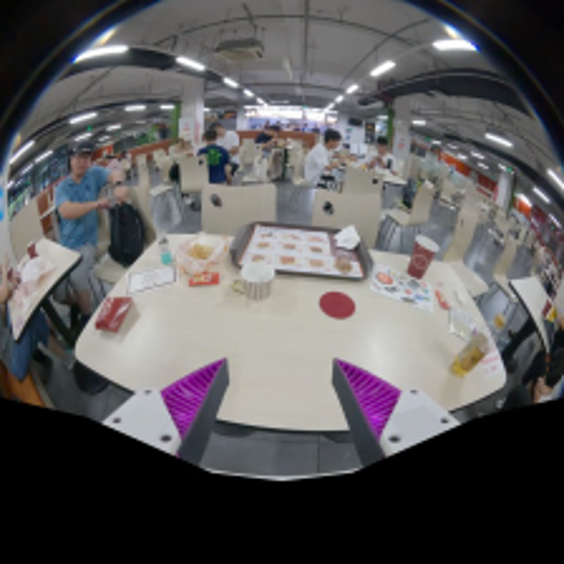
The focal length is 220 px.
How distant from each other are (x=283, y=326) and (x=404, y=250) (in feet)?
8.613

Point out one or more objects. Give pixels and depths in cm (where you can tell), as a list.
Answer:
- red disc [338, 305]: 52.8 cm
- red packet [114, 313]: 40.4 cm
- yellowish bottle [472, 356]
- round white table [278, 353]: 41.7 cm
- small bottle [164, 255]: 60.3 cm
- tray [303, 250]: 70.1 cm

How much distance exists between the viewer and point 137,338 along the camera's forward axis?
40.0 cm

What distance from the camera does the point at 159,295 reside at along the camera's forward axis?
0.510 metres

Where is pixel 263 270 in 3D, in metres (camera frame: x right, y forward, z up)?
(-0.049, 0.530, 0.025)

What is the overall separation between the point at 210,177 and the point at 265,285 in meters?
2.318

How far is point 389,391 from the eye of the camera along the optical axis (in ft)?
0.309

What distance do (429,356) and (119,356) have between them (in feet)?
2.299

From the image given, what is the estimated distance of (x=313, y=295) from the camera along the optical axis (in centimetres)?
55.2

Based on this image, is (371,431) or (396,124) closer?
(371,431)

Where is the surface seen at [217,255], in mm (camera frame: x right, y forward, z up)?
(-183, 594, 71)

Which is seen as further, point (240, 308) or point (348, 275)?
point (348, 275)

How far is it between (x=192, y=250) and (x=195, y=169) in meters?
1.892

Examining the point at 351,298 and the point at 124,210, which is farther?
the point at 124,210

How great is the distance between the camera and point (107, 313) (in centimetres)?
39.3

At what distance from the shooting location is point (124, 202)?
3.270 ft

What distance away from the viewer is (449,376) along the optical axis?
0.358 m

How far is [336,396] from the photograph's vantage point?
1.137 feet
